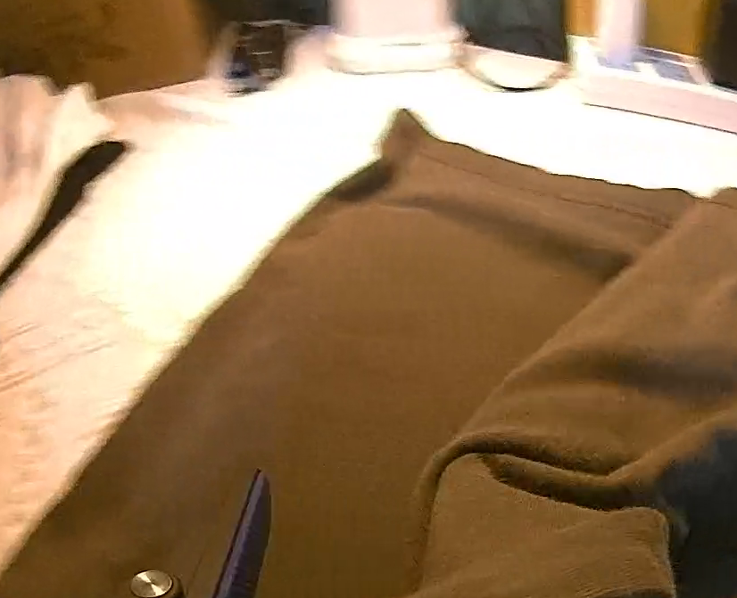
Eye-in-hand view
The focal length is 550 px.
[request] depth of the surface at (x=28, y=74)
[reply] about 36.4 centimeters
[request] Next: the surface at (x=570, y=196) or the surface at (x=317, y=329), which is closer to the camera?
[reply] the surface at (x=317, y=329)
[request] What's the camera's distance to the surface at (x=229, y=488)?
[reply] about 16.0 centimeters
